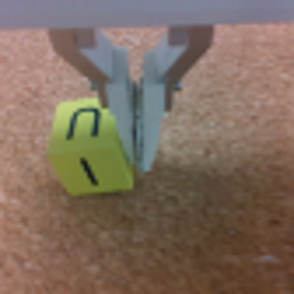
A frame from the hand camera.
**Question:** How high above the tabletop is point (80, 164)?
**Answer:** about 2.9 cm

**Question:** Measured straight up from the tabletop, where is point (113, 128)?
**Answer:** about 4.2 cm

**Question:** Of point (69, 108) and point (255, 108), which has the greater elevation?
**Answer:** point (69, 108)

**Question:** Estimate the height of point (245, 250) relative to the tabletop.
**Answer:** about 0.0 cm

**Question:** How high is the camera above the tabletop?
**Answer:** about 16.2 cm

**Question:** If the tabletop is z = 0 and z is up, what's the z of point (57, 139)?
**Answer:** about 3.9 cm

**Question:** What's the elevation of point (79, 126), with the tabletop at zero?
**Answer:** about 4.0 cm

